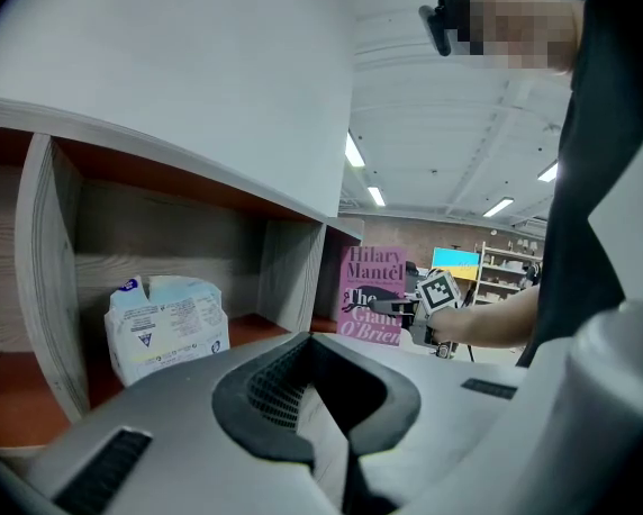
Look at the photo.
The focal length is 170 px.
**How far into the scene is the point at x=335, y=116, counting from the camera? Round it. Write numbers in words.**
fifty centimetres

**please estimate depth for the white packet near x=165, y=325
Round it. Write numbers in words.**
thirteen centimetres

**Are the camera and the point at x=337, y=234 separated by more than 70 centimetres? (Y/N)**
N

